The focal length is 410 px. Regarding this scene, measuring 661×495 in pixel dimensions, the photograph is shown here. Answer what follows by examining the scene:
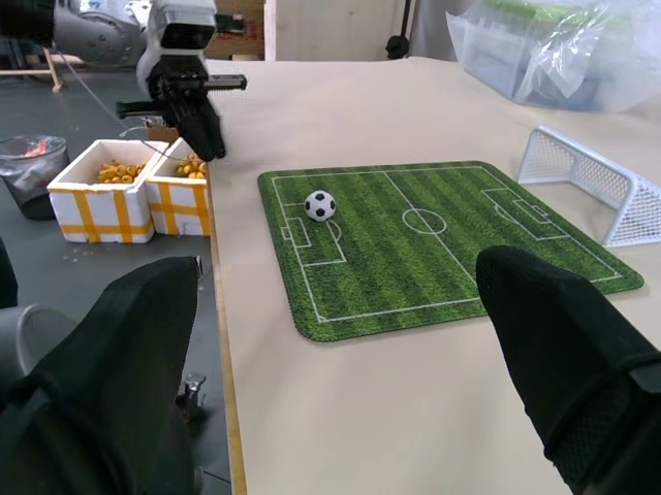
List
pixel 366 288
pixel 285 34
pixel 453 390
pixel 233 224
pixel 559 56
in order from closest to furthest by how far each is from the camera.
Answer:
pixel 453 390
pixel 366 288
pixel 233 224
pixel 559 56
pixel 285 34

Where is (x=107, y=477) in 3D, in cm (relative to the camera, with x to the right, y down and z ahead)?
(-3.5, 3.7, 6.3)

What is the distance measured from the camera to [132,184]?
134.8cm

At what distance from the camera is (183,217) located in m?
1.456

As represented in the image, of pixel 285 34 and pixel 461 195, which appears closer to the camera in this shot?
pixel 461 195

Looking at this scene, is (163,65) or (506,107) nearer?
(163,65)

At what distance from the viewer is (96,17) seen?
0.364 metres

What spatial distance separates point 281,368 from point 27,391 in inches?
5.82

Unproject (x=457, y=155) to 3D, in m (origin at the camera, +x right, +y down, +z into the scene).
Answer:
(0.138, -0.095, 0.431)

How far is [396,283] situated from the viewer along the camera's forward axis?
25.3 centimetres

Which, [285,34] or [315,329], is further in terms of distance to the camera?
[285,34]

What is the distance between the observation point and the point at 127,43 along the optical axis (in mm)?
380

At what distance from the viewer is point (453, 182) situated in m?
0.376

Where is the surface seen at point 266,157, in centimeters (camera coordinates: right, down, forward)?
(-5.8, -8.5, 39.6)

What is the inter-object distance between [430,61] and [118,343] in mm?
888

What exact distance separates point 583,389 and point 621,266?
271 mm

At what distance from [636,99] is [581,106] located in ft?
0.219

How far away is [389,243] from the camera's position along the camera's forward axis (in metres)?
0.288

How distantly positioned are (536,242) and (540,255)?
0.016 metres

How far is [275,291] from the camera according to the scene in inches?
9.58

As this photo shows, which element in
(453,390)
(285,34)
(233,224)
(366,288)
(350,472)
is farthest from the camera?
(285,34)

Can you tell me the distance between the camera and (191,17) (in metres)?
0.323

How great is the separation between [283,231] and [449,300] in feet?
0.408
